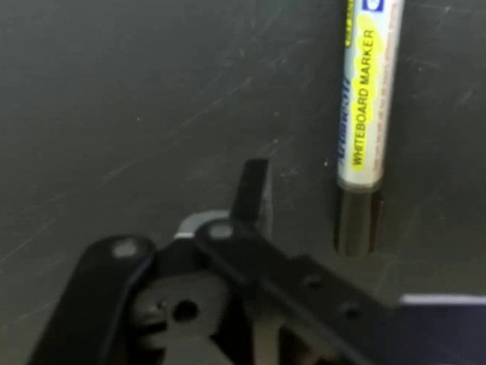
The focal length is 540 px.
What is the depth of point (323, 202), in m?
0.230
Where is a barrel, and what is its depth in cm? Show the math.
Location: (375, 67)
Endpoints: (343, 64), (395, 68)
Size in the image = √((395 - 343)² + (68 - 64)²) = 52 px
Real size ≈ 1.8 cm
Depth = focal length × real size / size in the image = 540 × 1.8 / 52 = 18.7 cm
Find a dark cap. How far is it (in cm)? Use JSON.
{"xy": [358, 223], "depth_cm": 22.3}
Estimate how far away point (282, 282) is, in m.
0.091
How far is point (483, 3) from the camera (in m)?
0.195
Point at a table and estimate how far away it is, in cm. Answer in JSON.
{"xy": [63, 35], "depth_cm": 19.6}
